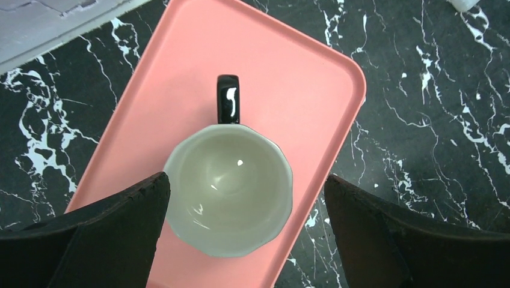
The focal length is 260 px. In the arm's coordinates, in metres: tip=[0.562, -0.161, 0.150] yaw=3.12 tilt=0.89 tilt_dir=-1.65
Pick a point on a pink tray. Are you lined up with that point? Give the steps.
Pink tray: pixel (216, 38)
Going straight down, the gripper lands at: (238, 164)
Offset right in the picture ≈ -0.024 m
Offset up in the picture ≈ 0.131 m
Picture right, in the arm's axes = (cos(yaw), sin(yaw)) = (cos(3.12), sin(3.12)) = (-1.000, 0.022)
Picture up, in the arm's axes = (-sin(yaw), cos(yaw)) = (-0.022, -1.000)
Move = offset right × picture right + offset up × picture up = -0.024 × (-1.000, 0.022) + 0.131 × (-0.022, -1.000) = (0.021, -0.132) m
Target = tip + move = (0.562, -0.161) + (0.021, -0.132) = (0.583, -0.293) m
Length of the move = √(0.021² + (-0.132)²) = 0.134 m
Lined up (within 0.02 m)? 0.134 ≥ 0.02, so no
